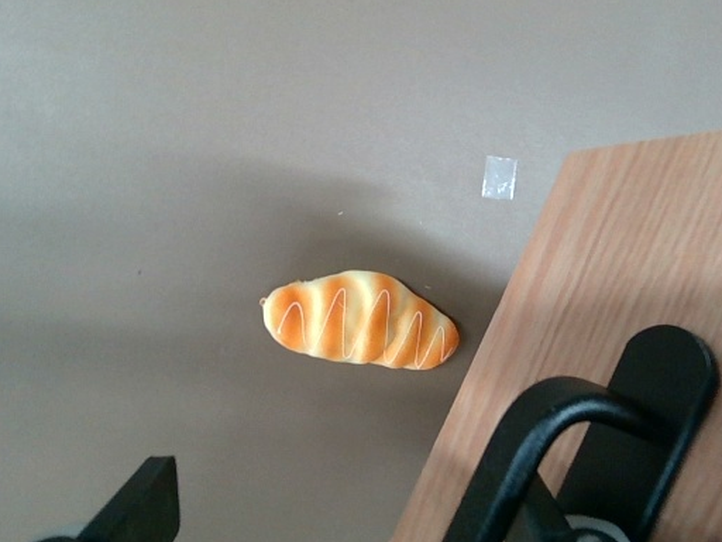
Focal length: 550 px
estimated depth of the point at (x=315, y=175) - 36.7 cm
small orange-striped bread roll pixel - (x=358, y=319)
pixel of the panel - (x=681, y=256)
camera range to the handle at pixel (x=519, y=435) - 11.9 cm
